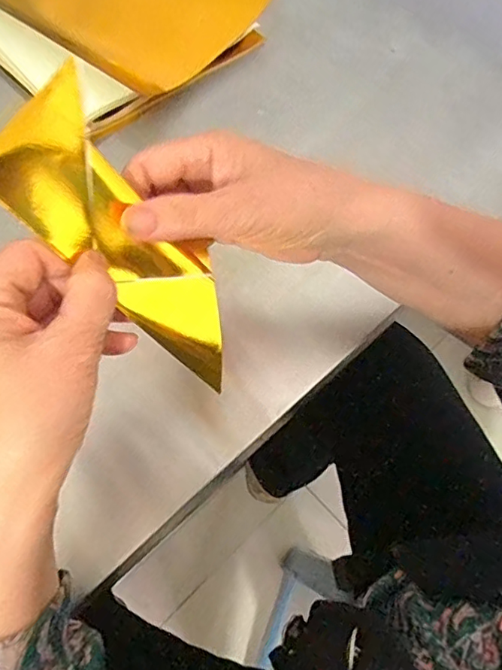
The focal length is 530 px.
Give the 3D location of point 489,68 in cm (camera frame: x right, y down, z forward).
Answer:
(23.1, -25.8, 51.0)

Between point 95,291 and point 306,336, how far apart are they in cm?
25.8

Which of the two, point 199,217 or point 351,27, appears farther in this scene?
point 351,27

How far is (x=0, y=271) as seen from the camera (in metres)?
0.23

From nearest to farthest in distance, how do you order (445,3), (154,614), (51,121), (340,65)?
(51,121), (340,65), (445,3), (154,614)

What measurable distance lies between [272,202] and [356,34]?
36.4cm

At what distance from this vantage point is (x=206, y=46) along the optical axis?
1.629 ft

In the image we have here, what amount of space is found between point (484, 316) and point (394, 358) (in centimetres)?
25.0

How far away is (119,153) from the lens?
54.5 cm

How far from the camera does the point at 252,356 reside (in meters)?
0.47

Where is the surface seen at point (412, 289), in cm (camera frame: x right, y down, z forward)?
(9.7, -2.8, 32.2)

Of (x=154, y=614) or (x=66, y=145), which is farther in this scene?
(x=154, y=614)

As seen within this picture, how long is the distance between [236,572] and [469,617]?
0.84 meters

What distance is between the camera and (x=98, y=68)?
0.43 m

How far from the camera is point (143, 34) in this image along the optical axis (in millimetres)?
493

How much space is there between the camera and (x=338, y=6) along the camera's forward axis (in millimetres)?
525

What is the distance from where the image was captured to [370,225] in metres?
0.28

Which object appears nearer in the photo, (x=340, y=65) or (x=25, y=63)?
(x=25, y=63)

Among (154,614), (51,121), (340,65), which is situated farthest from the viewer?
(154,614)

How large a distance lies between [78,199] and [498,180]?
0.38m

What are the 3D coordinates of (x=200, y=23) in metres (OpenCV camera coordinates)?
(-0.048, -0.292, 0.484)

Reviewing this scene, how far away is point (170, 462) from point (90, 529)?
8.4 centimetres

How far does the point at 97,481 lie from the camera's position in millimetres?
440
